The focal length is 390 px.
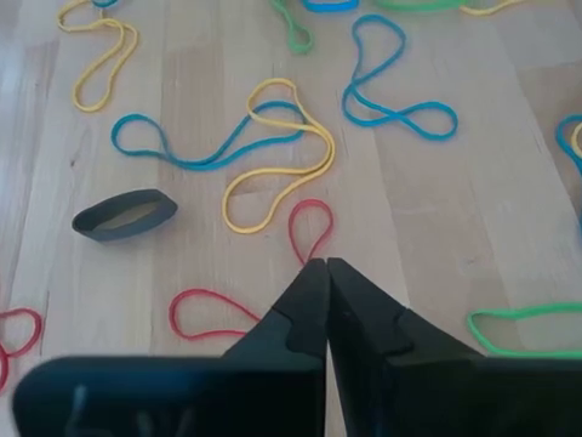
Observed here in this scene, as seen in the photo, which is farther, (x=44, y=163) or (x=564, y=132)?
(x=44, y=163)

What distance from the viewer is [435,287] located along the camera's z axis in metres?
0.205

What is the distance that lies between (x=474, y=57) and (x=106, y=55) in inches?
10.70

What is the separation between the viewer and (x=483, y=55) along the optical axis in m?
0.256

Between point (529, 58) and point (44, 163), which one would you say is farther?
point (44, 163)

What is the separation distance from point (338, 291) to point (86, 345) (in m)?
0.192

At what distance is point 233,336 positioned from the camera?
0.210 meters

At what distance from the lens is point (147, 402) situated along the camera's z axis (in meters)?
0.034

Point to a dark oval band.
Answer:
[124, 216]

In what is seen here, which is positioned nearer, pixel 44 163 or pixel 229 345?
pixel 229 345

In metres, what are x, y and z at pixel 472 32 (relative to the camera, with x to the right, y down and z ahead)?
(0.121, -0.124, 0.264)

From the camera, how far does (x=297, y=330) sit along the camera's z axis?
6.6cm

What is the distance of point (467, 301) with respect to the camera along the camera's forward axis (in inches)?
7.88

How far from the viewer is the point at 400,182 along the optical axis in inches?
9.06

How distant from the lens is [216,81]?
28.0 cm

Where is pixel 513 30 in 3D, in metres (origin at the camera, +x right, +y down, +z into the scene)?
(0.146, -0.123, 0.260)

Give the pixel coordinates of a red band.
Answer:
(311, 225)

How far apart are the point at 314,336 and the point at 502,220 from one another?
0.185 meters

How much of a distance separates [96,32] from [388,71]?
0.240 metres
